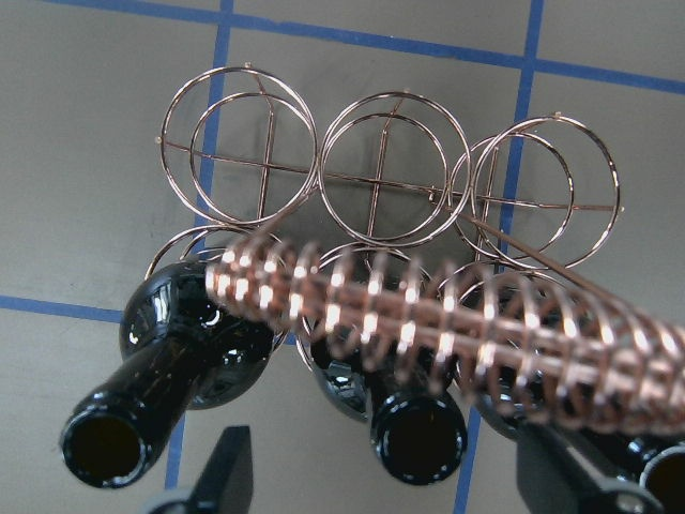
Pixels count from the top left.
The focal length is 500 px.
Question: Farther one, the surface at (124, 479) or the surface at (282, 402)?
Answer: The more distant is the surface at (282, 402).

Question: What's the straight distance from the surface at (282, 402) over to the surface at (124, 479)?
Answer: Just about 26.6 centimeters.

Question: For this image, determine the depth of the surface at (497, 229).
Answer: That's 39.1 centimeters.

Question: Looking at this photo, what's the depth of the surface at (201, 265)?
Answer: Depth: 23.9 centimeters.

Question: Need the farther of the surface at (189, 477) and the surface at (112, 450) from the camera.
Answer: My answer is the surface at (189, 477).

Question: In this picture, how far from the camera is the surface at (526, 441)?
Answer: 14.0 centimeters, roughly.

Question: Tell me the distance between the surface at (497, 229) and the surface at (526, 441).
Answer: My estimate is 27.0 centimeters.

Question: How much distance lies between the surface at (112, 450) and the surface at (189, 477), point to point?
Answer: Best guess: 30.0 centimeters.

